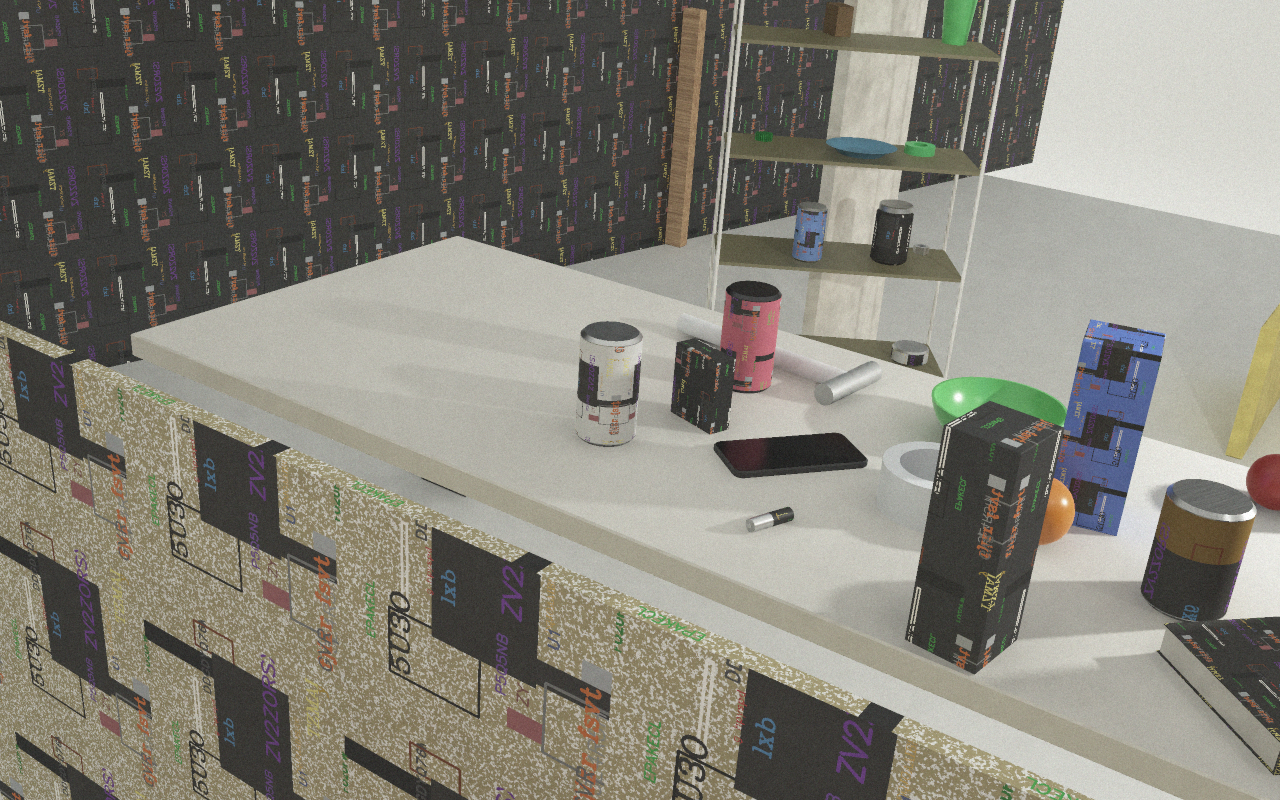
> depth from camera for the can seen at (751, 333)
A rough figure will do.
The range from the camera to the can seen at (751, 333) is 1.5 m.
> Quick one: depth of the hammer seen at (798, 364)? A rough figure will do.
In this image, the depth of the hammer seen at (798, 364) is roughly 1.6 m.
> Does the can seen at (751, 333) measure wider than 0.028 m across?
Yes.
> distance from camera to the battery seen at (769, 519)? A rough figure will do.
The z-distance from the camera to the battery seen at (769, 519) is 1.2 m.
